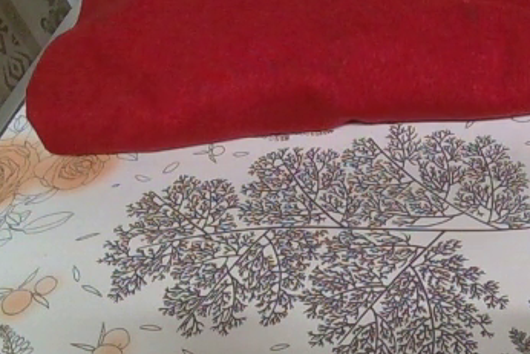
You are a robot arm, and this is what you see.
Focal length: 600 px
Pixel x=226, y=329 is zero centimetres above the table.
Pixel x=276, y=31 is four centimetres above the table.
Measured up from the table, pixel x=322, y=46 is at three centimetres.
